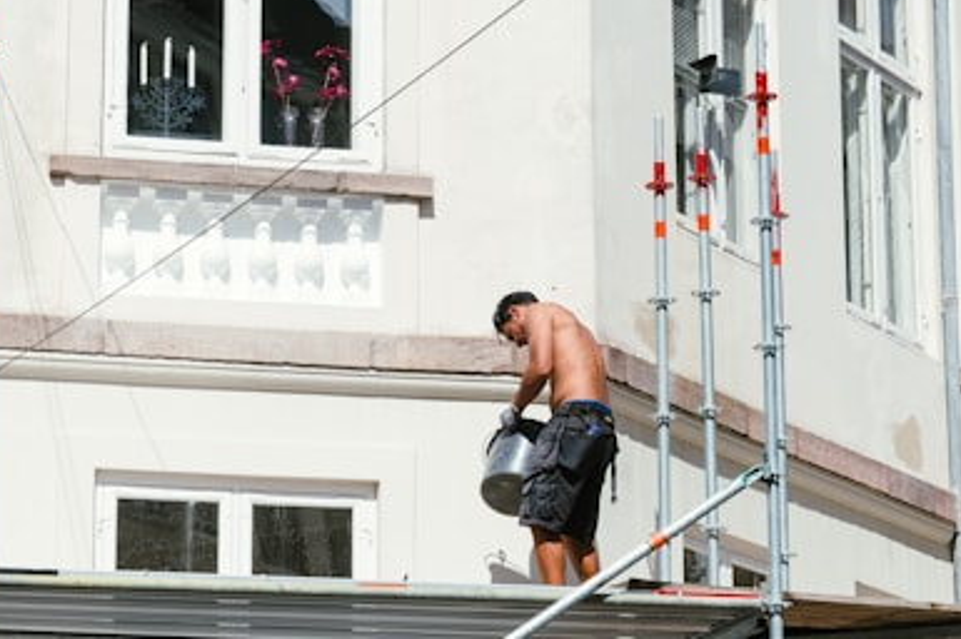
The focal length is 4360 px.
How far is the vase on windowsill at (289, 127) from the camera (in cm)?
2206.2
